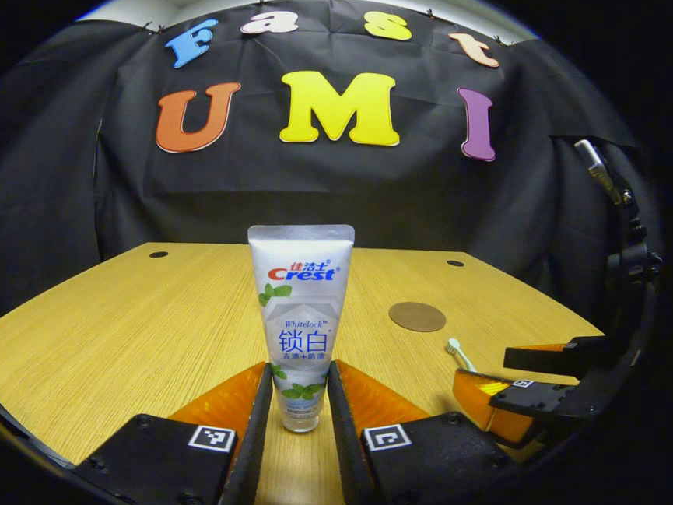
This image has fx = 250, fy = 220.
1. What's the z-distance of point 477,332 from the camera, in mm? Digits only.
294
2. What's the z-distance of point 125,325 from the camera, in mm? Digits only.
223
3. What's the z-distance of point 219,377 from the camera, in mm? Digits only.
186
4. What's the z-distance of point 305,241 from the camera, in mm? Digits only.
87
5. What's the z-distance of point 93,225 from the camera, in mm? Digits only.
539
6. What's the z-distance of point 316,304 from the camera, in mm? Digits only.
97
